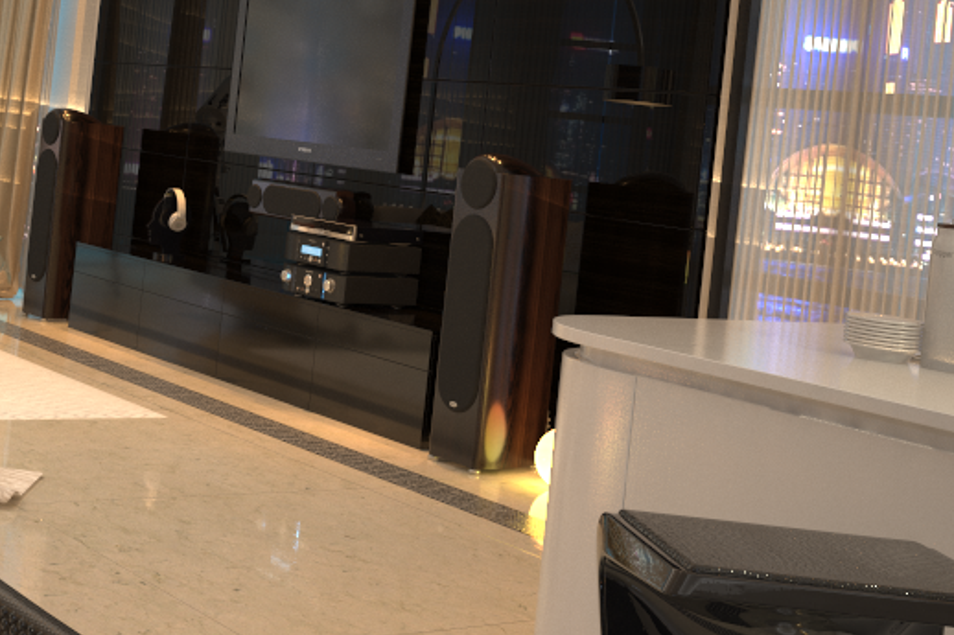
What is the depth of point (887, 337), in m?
2.382
